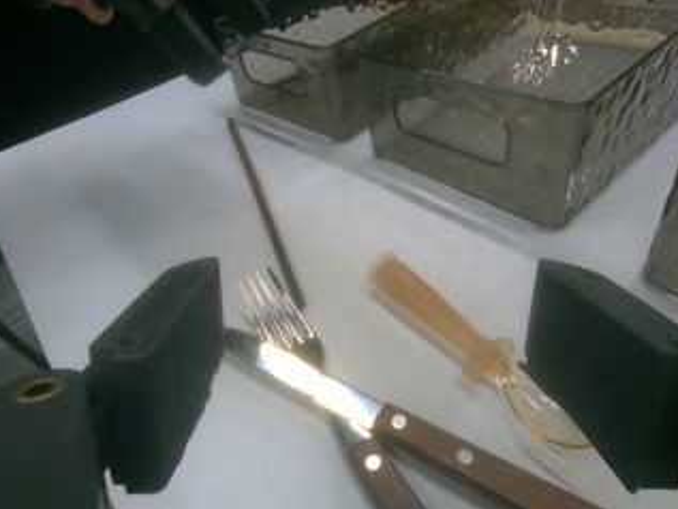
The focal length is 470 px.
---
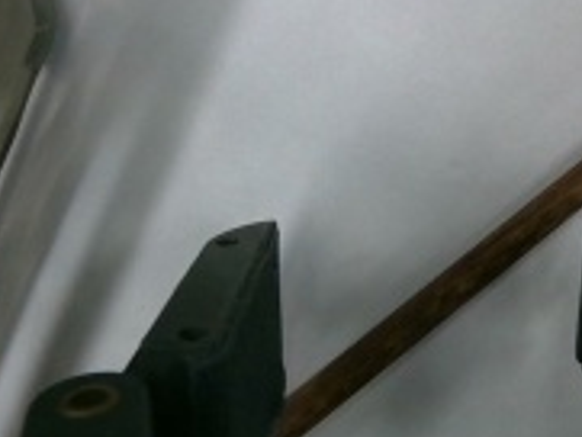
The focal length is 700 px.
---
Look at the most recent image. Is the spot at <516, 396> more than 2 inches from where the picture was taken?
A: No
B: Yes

B

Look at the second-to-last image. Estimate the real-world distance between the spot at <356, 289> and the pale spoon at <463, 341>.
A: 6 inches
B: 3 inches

B

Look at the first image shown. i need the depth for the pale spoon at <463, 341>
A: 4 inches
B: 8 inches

B

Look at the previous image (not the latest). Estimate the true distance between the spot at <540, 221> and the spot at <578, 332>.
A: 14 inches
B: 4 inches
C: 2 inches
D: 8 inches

D

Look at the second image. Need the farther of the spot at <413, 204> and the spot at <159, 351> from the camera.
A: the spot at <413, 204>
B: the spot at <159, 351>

A

